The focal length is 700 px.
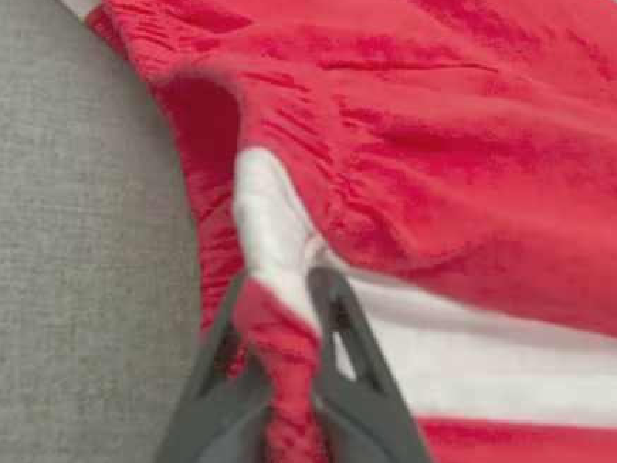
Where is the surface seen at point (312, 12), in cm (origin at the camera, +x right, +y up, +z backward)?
(0.1, 5.8, -18.6)

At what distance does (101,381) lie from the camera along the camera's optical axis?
0.12 m

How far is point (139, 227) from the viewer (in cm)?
15.3

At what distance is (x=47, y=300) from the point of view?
132 mm

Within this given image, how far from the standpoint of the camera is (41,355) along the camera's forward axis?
124 mm

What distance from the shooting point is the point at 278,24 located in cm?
18.0

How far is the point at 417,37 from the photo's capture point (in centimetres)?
18.7

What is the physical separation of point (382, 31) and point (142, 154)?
70 millimetres

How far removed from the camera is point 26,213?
146 millimetres

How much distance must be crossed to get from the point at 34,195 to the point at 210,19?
0.228 feet

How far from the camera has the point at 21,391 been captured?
0.12 metres

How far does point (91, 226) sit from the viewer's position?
149mm

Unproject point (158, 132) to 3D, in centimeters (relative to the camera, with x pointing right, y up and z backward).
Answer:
(-3.9, 2.5, -17.9)

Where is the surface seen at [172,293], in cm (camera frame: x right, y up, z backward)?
(-2.8, -1.3, -14.4)
